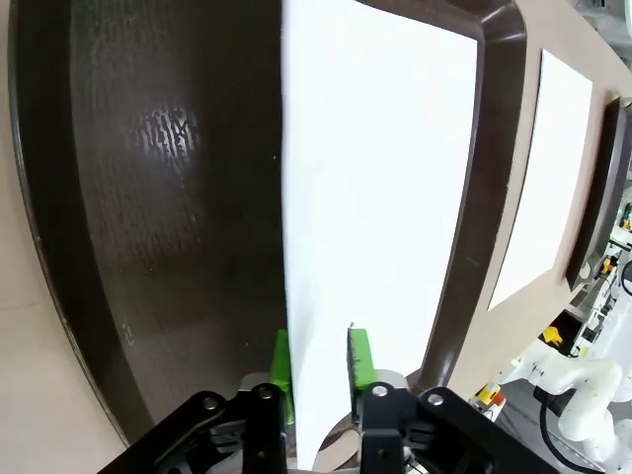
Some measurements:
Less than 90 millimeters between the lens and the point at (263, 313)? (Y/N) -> N.
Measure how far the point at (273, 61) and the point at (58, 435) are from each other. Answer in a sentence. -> That's roughly 242 millimeters.
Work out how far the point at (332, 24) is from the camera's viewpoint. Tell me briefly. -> Looks like 147 millimeters.
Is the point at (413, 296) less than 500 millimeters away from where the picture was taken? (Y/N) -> Y.
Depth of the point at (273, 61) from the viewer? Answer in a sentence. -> The point at (273, 61) sits about 143 millimeters away.
